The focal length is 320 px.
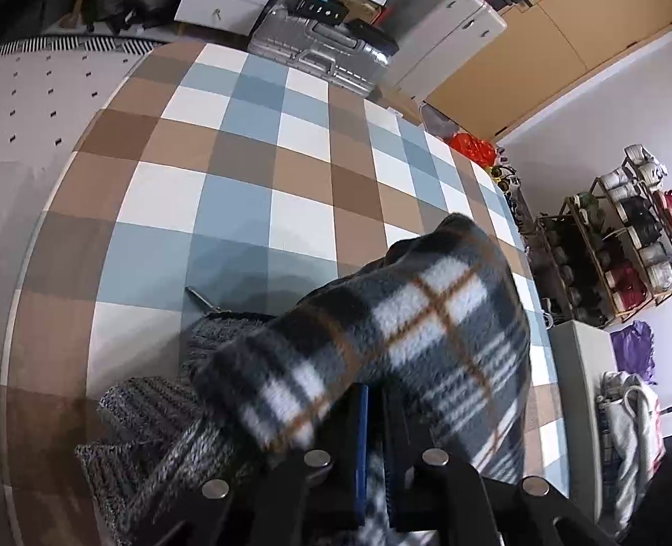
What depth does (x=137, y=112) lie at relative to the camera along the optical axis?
208 millimetres

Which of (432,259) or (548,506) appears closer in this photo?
(548,506)

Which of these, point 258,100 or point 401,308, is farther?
point 258,100

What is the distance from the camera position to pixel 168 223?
18.8 centimetres

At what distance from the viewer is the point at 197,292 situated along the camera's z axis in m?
0.179

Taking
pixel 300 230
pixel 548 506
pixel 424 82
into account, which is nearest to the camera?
pixel 548 506

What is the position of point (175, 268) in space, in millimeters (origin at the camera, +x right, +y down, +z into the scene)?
(-97, -5, 179)

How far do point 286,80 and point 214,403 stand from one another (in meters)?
0.362

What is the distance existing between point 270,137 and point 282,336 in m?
0.227

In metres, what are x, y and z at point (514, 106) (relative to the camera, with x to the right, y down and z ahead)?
(1.187, -1.210, 1.787)

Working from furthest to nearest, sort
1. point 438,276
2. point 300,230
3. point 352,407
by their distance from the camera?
point 300,230
point 438,276
point 352,407

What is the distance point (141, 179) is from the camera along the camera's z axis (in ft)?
0.621

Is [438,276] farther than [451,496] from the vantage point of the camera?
Yes

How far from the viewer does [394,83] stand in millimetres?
1290

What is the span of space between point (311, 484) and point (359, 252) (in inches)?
8.35

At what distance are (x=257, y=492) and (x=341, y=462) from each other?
23mm

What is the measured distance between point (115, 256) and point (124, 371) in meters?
0.067

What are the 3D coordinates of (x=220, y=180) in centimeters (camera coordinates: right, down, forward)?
(-8.6, -7.0, 22.3)

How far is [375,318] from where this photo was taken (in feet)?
0.359

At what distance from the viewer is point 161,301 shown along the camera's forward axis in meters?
0.166

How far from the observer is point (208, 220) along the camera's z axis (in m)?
0.204

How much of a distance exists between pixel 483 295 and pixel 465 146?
1.804 meters

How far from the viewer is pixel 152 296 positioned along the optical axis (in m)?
0.164
